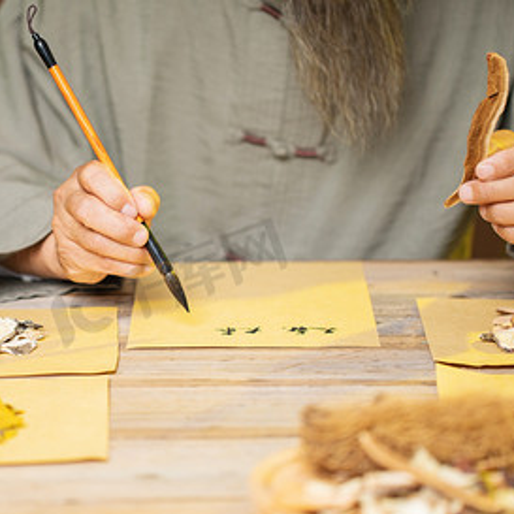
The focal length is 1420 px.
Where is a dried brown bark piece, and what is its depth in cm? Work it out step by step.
Pixel: (484, 119)
Edges: (454, 204), (503, 59)
Apparent span = √((503 − 454)² + (204 − 59)²) = 153 px
Actual span ≈ 11.6 cm
Distance = focal length × actual span / apparent span = 1420 × 11.6 / 153 = 107.7 cm
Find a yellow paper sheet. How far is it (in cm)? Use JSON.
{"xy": [38, 441], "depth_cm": 93.6}
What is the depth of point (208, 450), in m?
0.927
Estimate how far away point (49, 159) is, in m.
1.369
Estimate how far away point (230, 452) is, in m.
0.926
